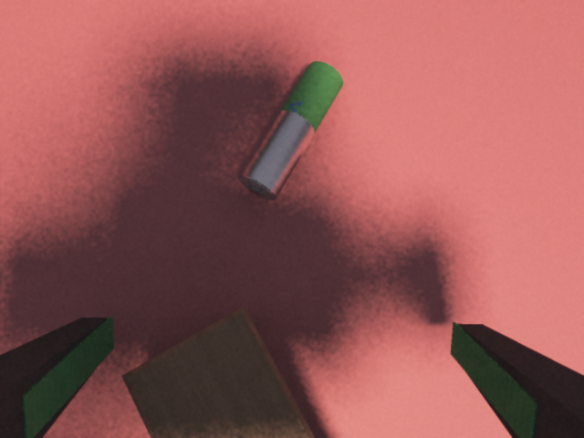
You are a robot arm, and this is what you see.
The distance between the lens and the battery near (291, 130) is 13 centimeters.
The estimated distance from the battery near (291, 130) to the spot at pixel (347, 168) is 3 centimeters.
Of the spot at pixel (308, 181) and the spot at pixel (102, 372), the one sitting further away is the spot at pixel (308, 181).
